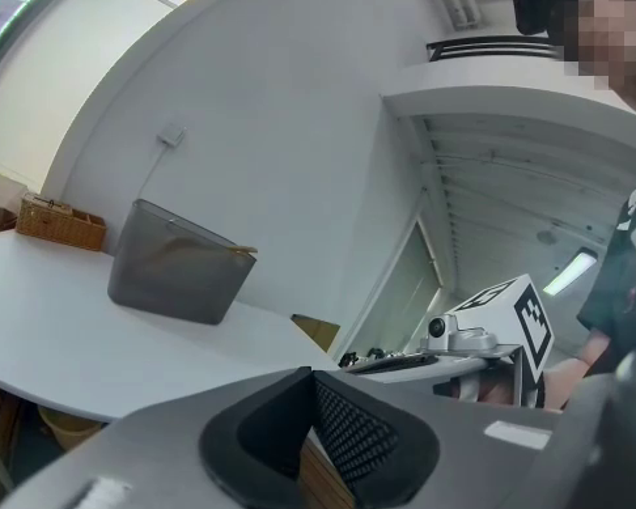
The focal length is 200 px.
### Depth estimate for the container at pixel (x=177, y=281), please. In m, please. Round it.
Its depth is about 0.43 m.

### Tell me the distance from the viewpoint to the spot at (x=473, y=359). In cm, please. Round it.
Roughly 10 cm from the viewpoint.

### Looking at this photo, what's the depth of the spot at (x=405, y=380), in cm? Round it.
Approximately 9 cm.

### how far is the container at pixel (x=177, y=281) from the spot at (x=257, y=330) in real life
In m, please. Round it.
About 0.36 m, straight-line.

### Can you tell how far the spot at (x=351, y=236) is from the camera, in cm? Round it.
That's 152 cm.

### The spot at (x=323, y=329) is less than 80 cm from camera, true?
no

